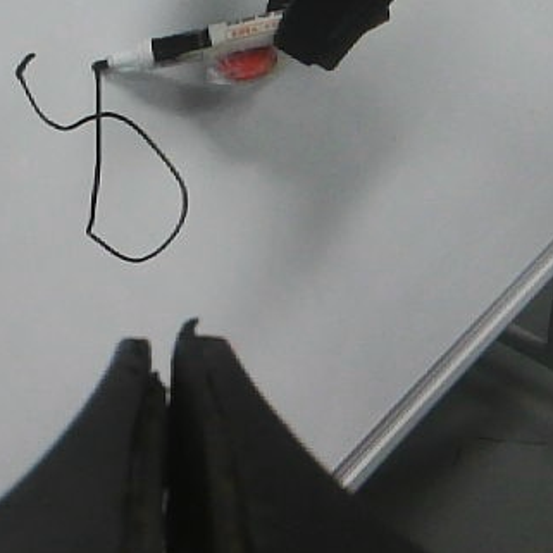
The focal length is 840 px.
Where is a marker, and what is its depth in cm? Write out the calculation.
Position in the image: (231, 37)
Edge pixels: (94, 64), (278, 27)
Apparent span = √((278 - 94)² + (64 - 27)²) = 188 px
Real span ≈ 9.1 cm
Distance = focal length · real span / apparent span = 840 · 9.1 / 188 = 40.7 cm
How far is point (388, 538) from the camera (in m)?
0.069
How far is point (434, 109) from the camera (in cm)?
50.9
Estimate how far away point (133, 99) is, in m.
0.419
